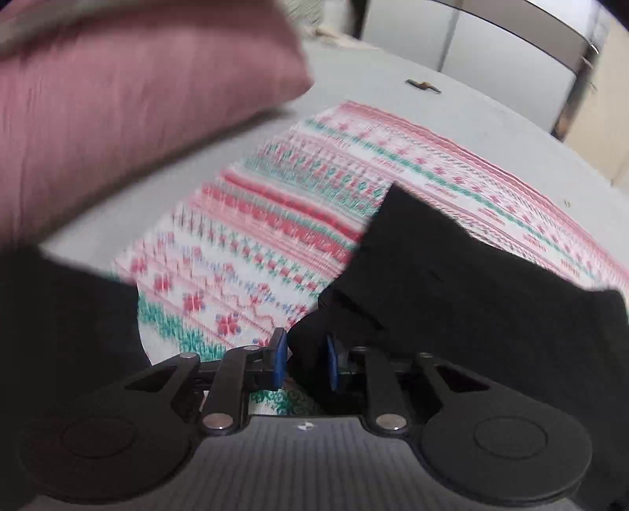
From where the picture was taken, the spot at pixel (337, 39) is about 102.8 centimeters away.
The scene depth at the spot at pixel (276, 379) is 9.4 centimeters.
Looking through the camera, the spot at pixel (300, 110) is about 39.0 centimeters away.
The spot at pixel (467, 465) and the spot at pixel (342, 245) are 19.7 centimeters apart.
From the lens, the spot at pixel (342, 245) is about 22.9 centimeters away.
In this image, the depth of the spot at pixel (373, 129) is roughly 38.5 centimeters.
The spot at pixel (337, 39) and the spot at pixel (523, 79) are 129.4 centimeters apart.
